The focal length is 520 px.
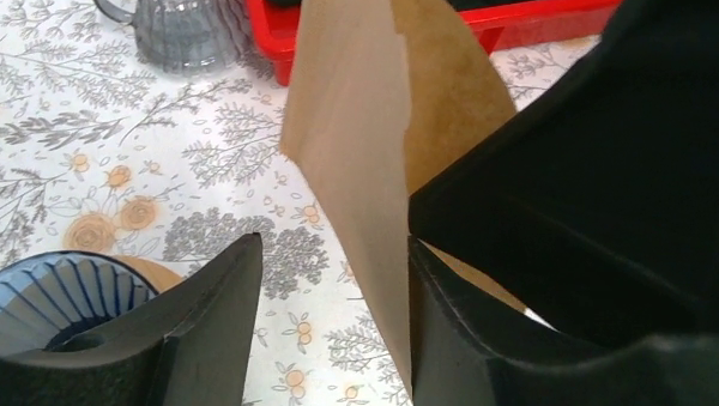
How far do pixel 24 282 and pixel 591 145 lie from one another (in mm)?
220

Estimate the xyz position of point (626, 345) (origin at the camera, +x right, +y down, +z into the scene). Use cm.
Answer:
(5.0, 2.7, 10.0)

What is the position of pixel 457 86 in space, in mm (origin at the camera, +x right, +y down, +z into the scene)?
(23, -28, 124)

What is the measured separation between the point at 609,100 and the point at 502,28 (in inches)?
15.84

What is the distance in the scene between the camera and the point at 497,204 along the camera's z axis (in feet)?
0.38

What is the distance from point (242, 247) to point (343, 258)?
29.1cm

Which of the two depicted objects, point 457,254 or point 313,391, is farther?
point 313,391

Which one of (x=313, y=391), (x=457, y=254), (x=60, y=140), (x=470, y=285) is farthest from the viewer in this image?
(x=60, y=140)

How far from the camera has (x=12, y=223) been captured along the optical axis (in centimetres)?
40.2

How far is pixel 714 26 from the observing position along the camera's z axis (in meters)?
0.07

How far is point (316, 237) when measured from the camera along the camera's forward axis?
0.43 metres

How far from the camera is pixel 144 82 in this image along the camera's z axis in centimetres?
46.2

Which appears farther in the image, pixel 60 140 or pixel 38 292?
pixel 60 140

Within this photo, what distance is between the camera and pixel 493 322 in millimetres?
87

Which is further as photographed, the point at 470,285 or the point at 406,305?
the point at 406,305

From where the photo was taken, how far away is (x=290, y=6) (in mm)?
495

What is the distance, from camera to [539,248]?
0.11m

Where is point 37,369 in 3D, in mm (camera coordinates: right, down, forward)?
(-26, 13, 41)

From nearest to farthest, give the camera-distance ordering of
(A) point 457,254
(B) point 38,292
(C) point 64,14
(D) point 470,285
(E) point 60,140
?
(D) point 470,285 → (A) point 457,254 → (B) point 38,292 → (E) point 60,140 → (C) point 64,14

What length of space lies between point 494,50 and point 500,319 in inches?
18.28

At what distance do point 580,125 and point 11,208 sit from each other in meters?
0.45

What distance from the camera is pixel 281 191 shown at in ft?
1.43

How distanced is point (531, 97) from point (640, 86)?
44.4 cm
